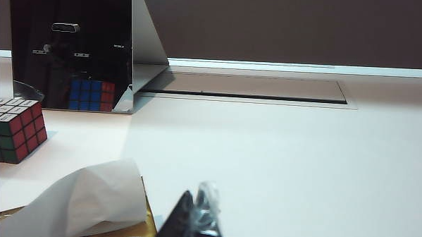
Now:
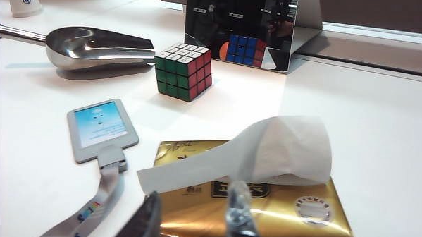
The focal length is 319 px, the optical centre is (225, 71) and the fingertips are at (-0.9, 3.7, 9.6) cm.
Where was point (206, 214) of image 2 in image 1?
out of view
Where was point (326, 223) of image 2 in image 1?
out of view
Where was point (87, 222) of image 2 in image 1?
out of view
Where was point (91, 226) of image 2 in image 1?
out of view
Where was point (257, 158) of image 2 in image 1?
[69, 214]
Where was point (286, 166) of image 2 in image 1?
[100, 214]
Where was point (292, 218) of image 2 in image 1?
out of view
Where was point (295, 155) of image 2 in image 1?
[108, 202]
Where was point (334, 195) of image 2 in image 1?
[153, 229]
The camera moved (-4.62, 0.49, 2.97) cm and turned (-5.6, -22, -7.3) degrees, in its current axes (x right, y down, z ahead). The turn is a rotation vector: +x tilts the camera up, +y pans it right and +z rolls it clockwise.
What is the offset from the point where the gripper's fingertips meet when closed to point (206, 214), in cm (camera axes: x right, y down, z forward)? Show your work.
Match in image 1: out of view, so can't triangulate
Depth by eye ≈ 20.2 cm
Right of the camera = (x - centre x) · depth / focal length = (206 - 225) · 20.2 / 319 = -1.2 cm
Down from the camera = (y - centre y) · depth / focal length = (214 - 71) · 20.2 / 319 = 9.1 cm
Offset = (right, down, depth) - fingertips = (-1.2, 9.1, 20.2) - (-0.9, 3.7, 9.6) = (-0.3, 5.4, 10.6) cm
Between the fingers? no
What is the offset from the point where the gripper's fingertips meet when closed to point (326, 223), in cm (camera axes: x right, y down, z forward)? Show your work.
Match in image 1: out of view, so can't triangulate
Depth by eye ≈ 20.1 cm
Right of the camera = (x - centre x) · depth / focal length = (326 - 225) · 20.1 / 319 = 6.4 cm
Down from the camera = (y - centre y) · depth / focal length = (223 - 71) · 20.1 / 319 = 9.6 cm
Offset = (right, down, depth) - fingertips = (6.4, 9.6, 20.1) - (-0.9, 3.7, 9.6) = (7.3, 5.9, 10.5) cm
Between the fingers? no
